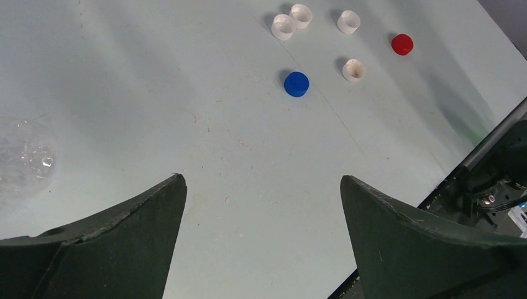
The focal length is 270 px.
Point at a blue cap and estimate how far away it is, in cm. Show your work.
Location: (297, 81)
Edges: (286, 77), (306, 91)
Apparent size = sqrt((306 - 286)^2 + (91 - 77)^2) = 24 px
True size: about 3.0 cm
Distance = focal length * true size / apparent size = 270 * 3.0 / 24 = 33.8 cm
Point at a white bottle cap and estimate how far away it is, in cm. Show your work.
Location: (284, 24)
Edges: (273, 22), (293, 32)
Apparent size = sqrt((293 - 273)^2 + (32 - 22)^2) = 22 px
True size: about 3.0 cm
Distance = focal length * true size / apparent size = 270 * 3.0 / 22 = 36.8 cm
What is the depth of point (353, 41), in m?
0.391
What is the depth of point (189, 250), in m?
0.255
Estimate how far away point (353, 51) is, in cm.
38.5
